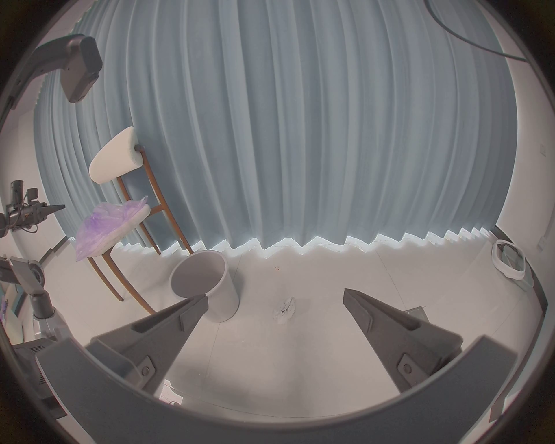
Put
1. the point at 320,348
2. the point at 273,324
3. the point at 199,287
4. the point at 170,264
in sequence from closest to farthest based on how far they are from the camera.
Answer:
1. the point at 320,348
2. the point at 273,324
3. the point at 199,287
4. the point at 170,264

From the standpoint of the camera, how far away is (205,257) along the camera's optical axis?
57.0 cm

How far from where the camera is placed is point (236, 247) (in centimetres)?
87.8

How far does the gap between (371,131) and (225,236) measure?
910 millimetres

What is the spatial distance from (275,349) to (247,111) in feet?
2.883

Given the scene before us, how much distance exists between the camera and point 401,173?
0.589m

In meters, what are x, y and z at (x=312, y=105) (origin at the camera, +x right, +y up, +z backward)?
(0.136, 0.446, -0.469)

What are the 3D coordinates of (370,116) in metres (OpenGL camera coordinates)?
(0.384, 0.431, -0.465)

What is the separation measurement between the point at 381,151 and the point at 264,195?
592 millimetres

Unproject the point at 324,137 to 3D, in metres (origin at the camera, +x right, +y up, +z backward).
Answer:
(0.194, 0.344, -0.537)

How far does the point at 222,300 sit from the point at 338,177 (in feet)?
2.279

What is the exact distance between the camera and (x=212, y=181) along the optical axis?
66.7 cm

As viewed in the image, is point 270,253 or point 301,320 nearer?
point 301,320

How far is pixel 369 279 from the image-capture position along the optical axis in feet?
2.104

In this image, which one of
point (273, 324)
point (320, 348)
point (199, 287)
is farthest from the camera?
point (199, 287)

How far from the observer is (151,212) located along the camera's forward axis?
0.625m

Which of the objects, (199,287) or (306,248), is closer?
(199,287)

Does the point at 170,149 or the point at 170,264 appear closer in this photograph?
the point at 170,149

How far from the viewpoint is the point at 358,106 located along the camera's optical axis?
446 millimetres

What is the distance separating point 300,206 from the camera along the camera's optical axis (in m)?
0.749

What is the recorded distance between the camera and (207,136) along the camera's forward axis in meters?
0.562

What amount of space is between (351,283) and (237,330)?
543 millimetres

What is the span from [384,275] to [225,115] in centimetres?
106.3
